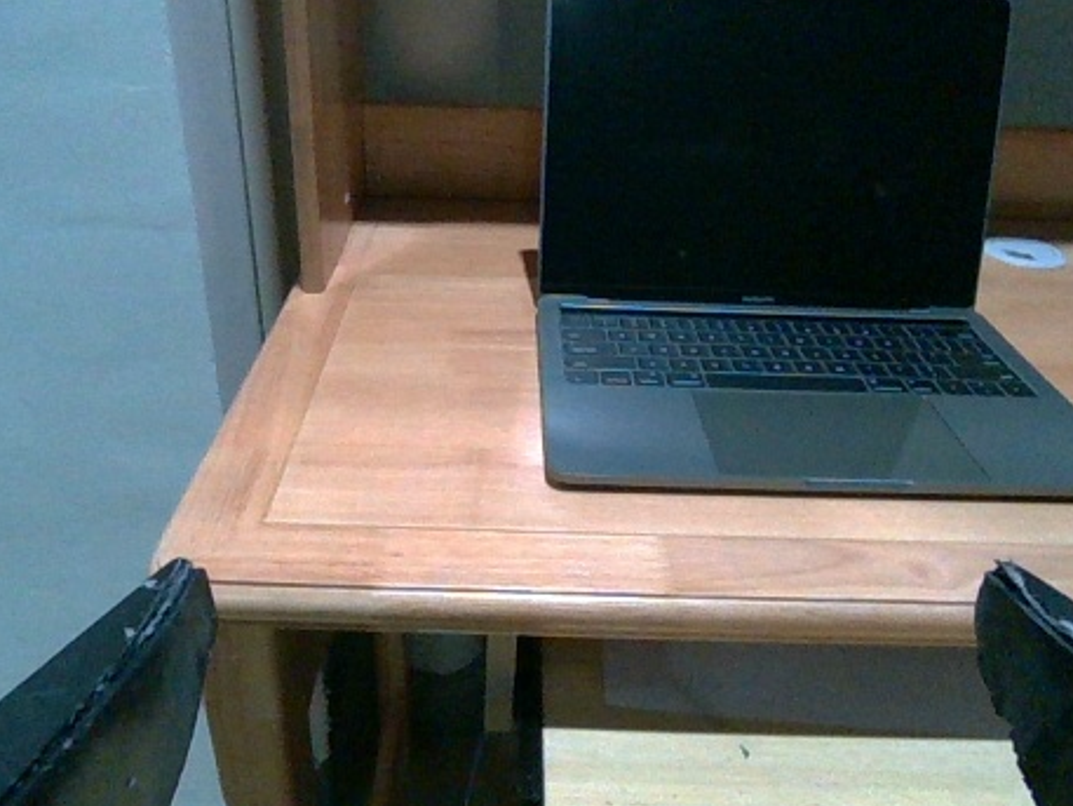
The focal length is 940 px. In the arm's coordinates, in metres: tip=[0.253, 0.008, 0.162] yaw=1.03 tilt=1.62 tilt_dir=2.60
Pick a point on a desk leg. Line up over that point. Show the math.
Desk leg: at (264, 670)
Spot straight below the gripper: below the image
Offset right in the image ≈ -0.115 m
Offset up in the image ≈ 0.242 m
Image right, in the arm's axes = (cos(yaw), sin(yaw)) = (cos(1.03), sin(1.03)) = (0.515, 0.857)
Image up, in the arm's axes = (-sin(yaw), cos(yaw)) = (-0.857, 0.515)
Move = offset right · image right + offset up · image up = -0.115 · (0.515, 0.857) + 0.242 · (-0.857, 0.515) = (-0.267, 0.026) m
Goal = tip + move = (0.253, 0.008) + (-0.267, 0.026) = (-0.014, 0.034) m
Length of the move = √((-0.267)² + 0.026²) = 0.268 m
Already lined up (within 0.02 m)? 0.268 ≥ 0.02, so no
